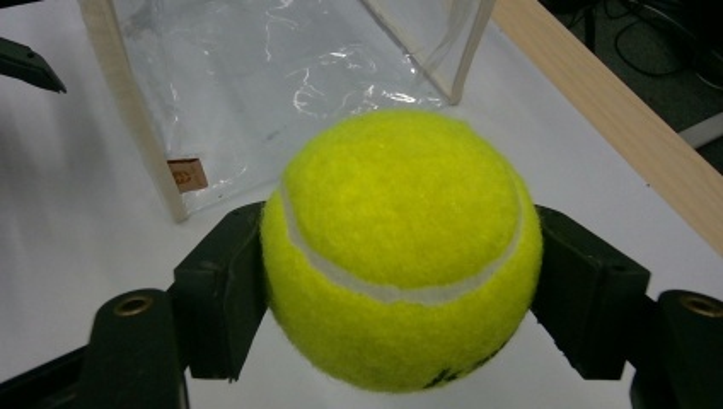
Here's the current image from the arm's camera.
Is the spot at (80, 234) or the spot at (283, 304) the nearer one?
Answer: the spot at (283, 304)
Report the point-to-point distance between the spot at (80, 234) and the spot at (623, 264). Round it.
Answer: 12 inches
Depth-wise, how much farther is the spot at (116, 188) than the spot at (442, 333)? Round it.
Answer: 8 inches
